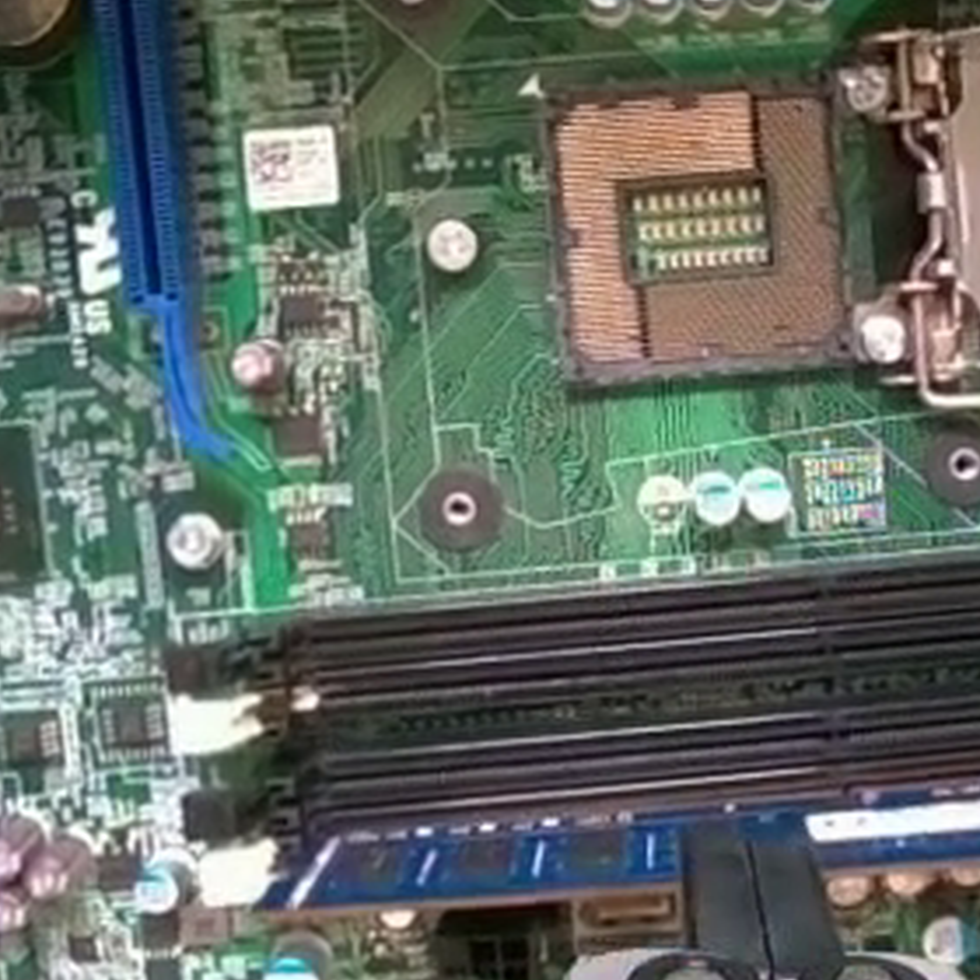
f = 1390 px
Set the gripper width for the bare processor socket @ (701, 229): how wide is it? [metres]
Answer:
0.039 metres or so.
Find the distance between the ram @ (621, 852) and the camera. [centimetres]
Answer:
Around 18.8 centimetres.
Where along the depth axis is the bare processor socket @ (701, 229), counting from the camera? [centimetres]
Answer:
I'd say 19.9 centimetres.
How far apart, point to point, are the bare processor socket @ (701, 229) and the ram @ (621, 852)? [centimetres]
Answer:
About 8.8 centimetres, straight-line.
